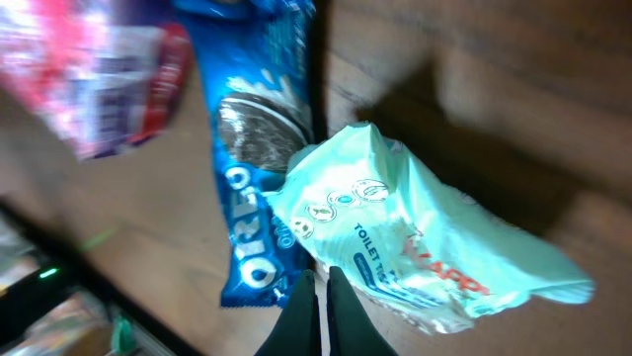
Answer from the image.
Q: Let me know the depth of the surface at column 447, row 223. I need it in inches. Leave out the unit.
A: 4.6
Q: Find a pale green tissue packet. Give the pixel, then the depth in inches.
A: column 415, row 258, 5.0 inches
